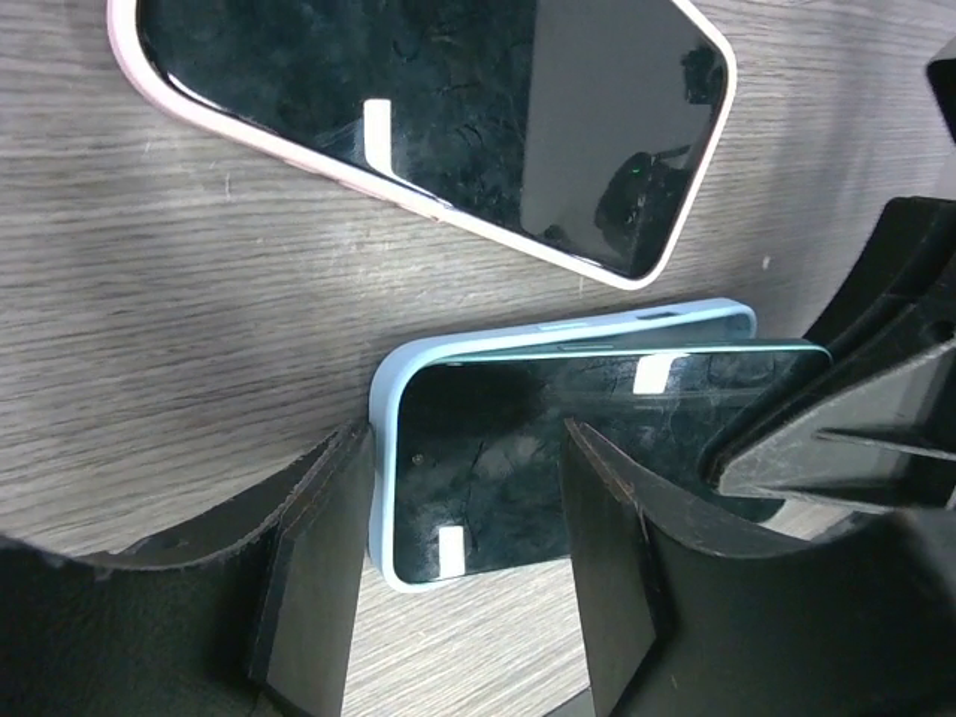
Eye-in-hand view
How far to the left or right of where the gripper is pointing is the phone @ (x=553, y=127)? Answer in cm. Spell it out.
two centimetres right
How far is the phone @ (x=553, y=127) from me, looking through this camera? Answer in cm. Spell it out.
fourteen centimetres
